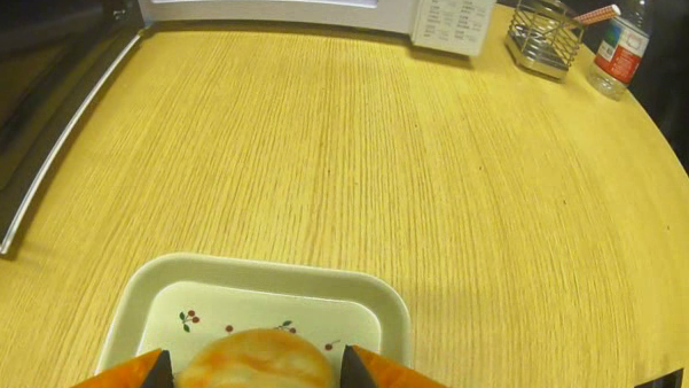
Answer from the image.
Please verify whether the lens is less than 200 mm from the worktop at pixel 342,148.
No
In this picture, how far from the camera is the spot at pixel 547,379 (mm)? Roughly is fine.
It's roughly 180 mm from the lens.
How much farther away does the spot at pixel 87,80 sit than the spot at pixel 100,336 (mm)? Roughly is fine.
Something like 96 mm.
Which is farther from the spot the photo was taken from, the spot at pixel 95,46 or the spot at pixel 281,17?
The farther one is the spot at pixel 281,17.
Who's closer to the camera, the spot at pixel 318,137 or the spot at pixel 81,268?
The spot at pixel 81,268, it seems.
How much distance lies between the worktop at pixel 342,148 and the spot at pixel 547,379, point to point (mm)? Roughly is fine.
~231 mm
